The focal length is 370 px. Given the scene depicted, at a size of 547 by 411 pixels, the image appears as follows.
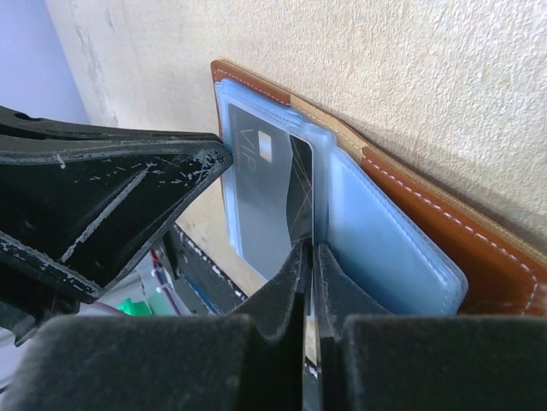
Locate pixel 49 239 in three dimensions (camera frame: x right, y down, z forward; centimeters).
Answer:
(-8.7, 1.3, 15.4)

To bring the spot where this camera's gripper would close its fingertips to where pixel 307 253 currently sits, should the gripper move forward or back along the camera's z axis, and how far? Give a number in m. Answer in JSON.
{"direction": "back", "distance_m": 0.019}

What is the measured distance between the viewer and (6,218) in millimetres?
144

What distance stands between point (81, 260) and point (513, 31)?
16.6 cm

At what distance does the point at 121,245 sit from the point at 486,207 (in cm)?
14.4

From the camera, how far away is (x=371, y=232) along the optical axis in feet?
0.37

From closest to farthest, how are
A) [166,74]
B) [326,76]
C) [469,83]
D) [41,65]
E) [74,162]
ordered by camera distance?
[469,83]
[326,76]
[74,162]
[166,74]
[41,65]

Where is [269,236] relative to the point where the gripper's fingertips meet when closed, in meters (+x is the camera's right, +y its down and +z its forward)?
(-0.017, -0.003, 0.023)

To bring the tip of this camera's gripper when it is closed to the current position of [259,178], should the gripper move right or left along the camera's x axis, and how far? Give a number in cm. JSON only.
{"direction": "left", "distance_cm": 2.1}

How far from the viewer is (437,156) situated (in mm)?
91

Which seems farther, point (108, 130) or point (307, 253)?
point (108, 130)

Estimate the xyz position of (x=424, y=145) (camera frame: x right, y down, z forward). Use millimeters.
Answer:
(39, -16, 93)

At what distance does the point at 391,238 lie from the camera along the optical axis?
10.4 centimetres

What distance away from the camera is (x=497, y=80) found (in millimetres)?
72

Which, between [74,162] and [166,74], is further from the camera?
[166,74]

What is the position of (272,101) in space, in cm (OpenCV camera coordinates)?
(0.0, -3.8, 13.9)

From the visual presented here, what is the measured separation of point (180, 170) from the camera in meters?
0.16

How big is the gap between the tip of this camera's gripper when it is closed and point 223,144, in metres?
0.06

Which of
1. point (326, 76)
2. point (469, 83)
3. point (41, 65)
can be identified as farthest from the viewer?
point (41, 65)

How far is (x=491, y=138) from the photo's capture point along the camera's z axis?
0.252ft

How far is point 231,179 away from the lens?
0.602ft

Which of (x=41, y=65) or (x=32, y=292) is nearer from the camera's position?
(x=32, y=292)

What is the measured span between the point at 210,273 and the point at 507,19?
294mm

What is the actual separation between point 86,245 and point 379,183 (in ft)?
0.40

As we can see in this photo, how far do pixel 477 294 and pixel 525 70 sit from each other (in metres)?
0.05

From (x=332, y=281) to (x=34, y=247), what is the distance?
0.12 metres

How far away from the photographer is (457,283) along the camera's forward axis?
89 millimetres
